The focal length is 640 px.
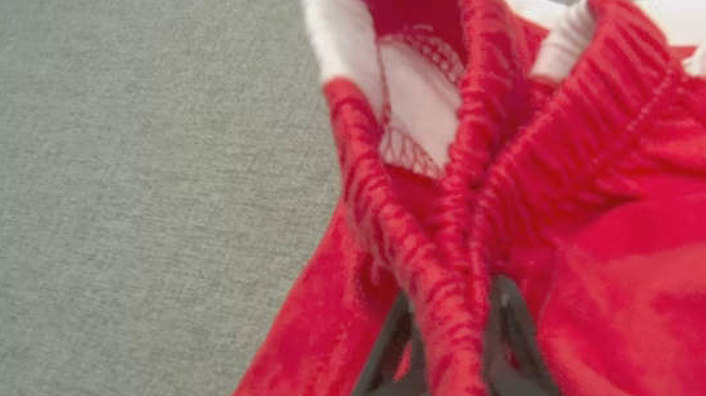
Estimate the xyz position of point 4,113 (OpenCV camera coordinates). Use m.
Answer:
(-0.134, -0.032, 0.266)

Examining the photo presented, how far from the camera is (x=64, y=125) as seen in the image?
243mm

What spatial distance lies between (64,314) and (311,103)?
9.4cm

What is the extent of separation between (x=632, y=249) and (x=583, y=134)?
2.2cm

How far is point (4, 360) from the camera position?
0.642ft

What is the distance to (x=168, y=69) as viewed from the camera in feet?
0.760

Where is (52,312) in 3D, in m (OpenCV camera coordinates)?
(-0.087, 0.034, 0.196)

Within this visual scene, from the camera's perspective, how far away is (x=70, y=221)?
21.2 centimetres

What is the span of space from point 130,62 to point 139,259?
0.291 feet

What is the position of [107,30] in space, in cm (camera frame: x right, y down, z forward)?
(-9.5, -6.5, 26.6)

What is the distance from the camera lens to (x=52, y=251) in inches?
8.25

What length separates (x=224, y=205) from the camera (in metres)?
0.184

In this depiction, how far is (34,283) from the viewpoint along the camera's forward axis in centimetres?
20.6

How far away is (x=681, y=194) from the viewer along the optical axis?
0.109 meters

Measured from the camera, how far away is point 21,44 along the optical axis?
0.961 ft
